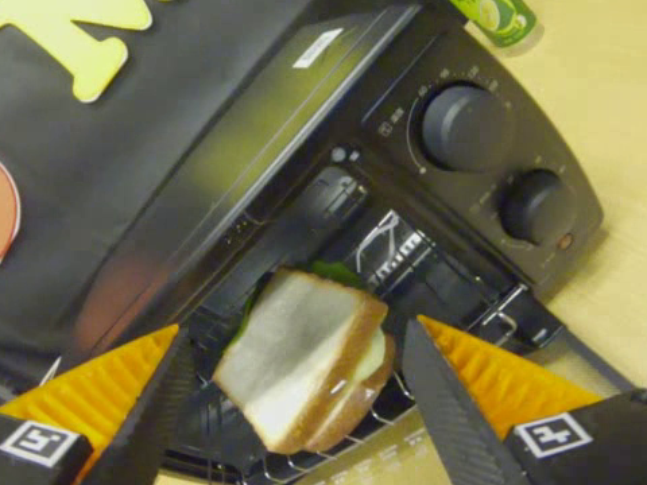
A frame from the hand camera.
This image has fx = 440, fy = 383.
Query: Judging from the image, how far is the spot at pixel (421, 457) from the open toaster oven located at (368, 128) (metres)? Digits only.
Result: 0.21
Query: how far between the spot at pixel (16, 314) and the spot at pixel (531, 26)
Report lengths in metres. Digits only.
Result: 0.94
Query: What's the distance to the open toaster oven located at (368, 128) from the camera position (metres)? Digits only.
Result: 0.13
